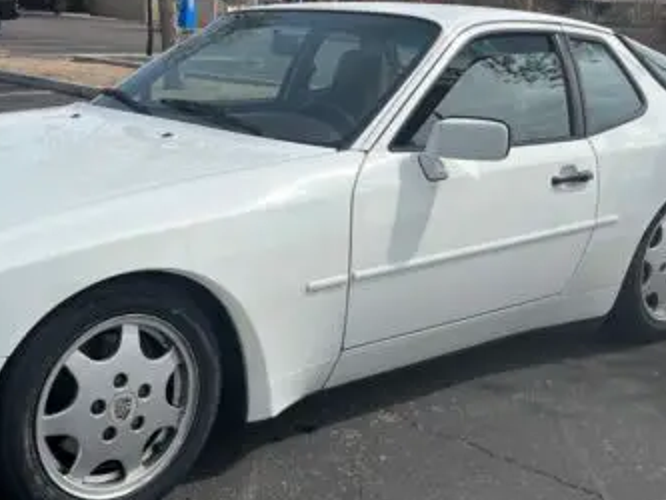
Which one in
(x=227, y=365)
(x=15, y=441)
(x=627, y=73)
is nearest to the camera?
(x=15, y=441)

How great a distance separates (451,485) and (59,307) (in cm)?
145

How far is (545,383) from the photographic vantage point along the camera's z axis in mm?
4360

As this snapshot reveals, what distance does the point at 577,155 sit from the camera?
416cm

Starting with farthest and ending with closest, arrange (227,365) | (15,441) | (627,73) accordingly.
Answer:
(627,73), (227,365), (15,441)

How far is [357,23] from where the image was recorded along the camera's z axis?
13.3 feet

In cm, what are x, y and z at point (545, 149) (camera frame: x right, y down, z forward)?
(79, -38, 405)

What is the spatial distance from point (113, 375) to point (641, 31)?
3332 cm

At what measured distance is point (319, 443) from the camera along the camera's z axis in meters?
3.62

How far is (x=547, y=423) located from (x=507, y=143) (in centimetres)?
114

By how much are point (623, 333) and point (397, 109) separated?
71.0 inches

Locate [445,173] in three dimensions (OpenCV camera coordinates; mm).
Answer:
(369, -256, 3570)

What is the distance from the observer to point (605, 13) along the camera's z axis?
4117cm

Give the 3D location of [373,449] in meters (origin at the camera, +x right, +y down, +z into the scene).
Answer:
(0.13, 0.68, 3.60)

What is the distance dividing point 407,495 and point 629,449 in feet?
3.13

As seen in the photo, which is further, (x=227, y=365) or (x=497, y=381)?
(x=497, y=381)

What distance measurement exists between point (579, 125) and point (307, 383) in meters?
1.66

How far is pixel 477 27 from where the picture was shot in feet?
13.0

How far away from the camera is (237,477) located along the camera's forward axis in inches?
131

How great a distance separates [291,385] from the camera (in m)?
3.28

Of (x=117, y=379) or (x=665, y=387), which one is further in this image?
(x=665, y=387)

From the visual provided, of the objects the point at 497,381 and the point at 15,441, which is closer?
the point at 15,441

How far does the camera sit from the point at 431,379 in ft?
14.0
